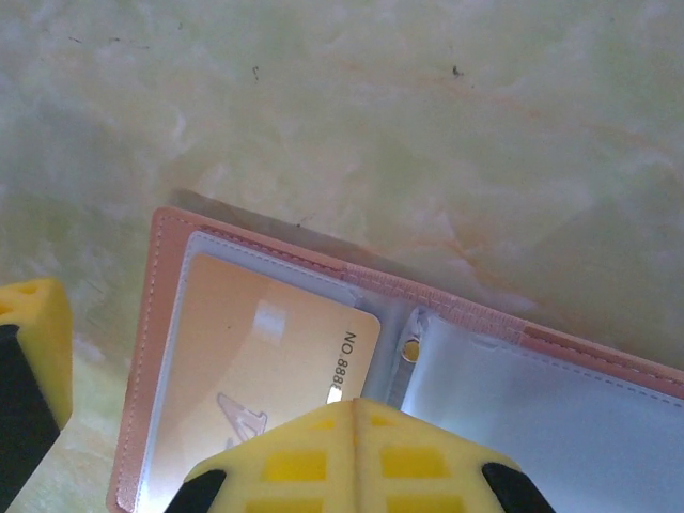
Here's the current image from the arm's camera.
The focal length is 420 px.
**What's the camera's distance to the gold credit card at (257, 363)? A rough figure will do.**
Roughly 113 millimetres.

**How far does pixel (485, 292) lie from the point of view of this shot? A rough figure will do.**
Roughly 99 millimetres.

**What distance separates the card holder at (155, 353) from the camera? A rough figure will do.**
125 millimetres.

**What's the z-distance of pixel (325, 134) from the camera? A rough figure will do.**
Roughly 108 millimetres from the viewpoint.

